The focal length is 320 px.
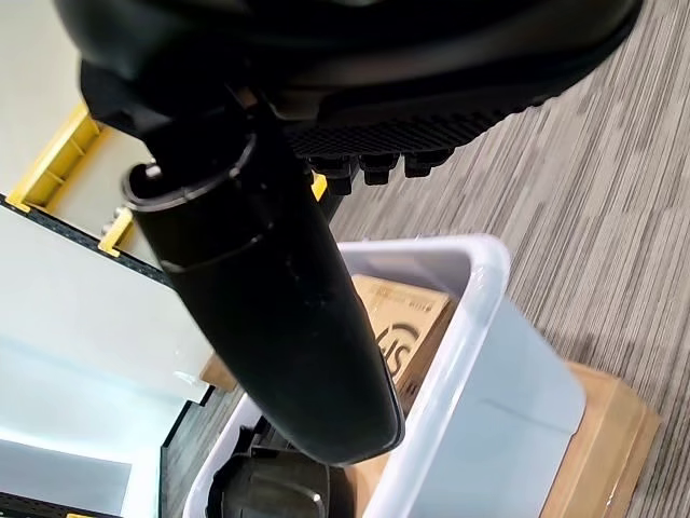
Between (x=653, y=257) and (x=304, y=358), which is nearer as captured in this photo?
(x=304, y=358)

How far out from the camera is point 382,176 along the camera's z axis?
0.12 meters

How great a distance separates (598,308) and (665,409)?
20.9cm

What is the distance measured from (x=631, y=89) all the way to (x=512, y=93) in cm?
114.0

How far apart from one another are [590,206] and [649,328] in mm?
332

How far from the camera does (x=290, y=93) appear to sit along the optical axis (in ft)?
0.17

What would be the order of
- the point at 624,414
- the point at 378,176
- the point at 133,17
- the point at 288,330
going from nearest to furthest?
the point at 133,17
the point at 288,330
the point at 378,176
the point at 624,414

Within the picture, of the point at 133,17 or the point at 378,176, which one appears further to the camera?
the point at 378,176

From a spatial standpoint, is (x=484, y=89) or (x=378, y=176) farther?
(x=378, y=176)

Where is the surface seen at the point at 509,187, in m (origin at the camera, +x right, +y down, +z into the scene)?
(0.510, -0.252, 1.004)

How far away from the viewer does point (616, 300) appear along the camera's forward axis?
61.4 cm

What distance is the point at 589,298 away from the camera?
65.9cm

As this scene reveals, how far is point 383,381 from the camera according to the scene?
0.256 feet

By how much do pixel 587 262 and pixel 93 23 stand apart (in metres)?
0.86

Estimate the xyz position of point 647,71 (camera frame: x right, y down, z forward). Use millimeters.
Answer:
(774, -503, 814)

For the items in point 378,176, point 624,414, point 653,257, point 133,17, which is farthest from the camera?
point 653,257

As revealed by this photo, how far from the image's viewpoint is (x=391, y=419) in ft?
0.27

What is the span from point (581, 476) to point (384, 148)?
18.94 inches

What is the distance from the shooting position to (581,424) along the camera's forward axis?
0.38 meters

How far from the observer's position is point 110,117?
1.96 inches

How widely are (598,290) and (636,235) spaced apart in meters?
0.13

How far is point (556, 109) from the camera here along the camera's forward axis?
1.03 metres

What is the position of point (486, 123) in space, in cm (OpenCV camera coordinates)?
(2.6, -2.7, 6.0)
